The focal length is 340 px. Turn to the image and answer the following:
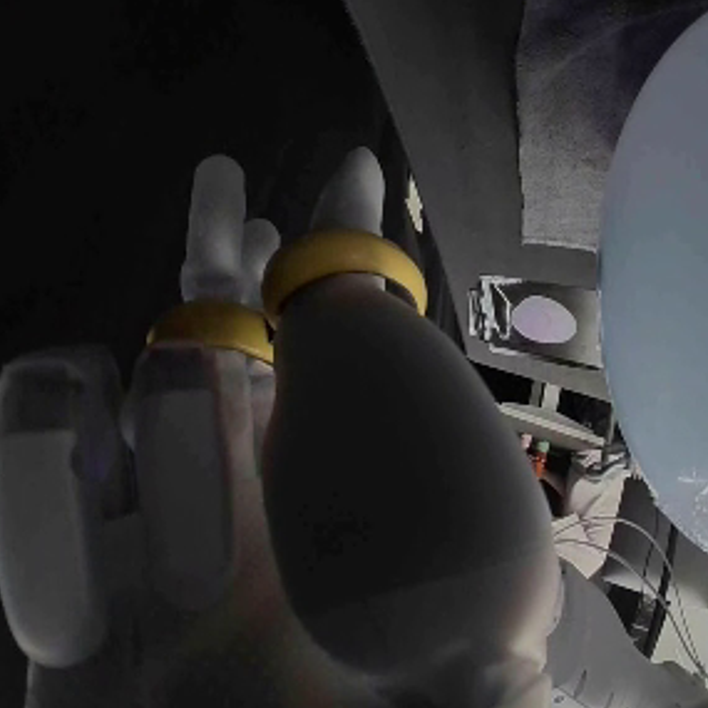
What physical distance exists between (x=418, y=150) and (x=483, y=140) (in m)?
0.07

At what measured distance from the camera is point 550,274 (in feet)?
1.23

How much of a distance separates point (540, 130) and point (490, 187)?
0.09 metres

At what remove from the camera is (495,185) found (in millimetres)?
298

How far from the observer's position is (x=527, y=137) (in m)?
0.23

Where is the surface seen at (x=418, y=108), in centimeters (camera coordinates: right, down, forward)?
(6.1, -17.0, 25.8)

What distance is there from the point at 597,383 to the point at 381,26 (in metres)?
0.58

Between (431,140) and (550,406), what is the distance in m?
1.29

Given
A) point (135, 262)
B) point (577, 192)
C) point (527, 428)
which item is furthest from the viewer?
point (527, 428)

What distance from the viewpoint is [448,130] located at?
0.872ft

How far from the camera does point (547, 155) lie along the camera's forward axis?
0.23 m

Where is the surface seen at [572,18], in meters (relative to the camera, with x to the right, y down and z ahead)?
(0.138, -0.154, 0.137)

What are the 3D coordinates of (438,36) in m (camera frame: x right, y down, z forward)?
(0.066, -0.179, 0.192)

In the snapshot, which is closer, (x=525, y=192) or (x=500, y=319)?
(x=525, y=192)

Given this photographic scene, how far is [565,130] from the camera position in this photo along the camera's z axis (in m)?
0.21

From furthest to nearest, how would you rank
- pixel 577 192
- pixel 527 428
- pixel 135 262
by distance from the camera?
pixel 527 428 > pixel 135 262 > pixel 577 192

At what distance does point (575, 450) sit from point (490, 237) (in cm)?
136.1

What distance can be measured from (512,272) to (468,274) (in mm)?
70

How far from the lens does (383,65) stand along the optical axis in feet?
0.76

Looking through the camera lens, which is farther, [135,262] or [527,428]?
[527,428]

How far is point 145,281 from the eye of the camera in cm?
38.1

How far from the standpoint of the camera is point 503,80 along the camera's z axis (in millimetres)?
201

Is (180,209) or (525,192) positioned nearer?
(525,192)
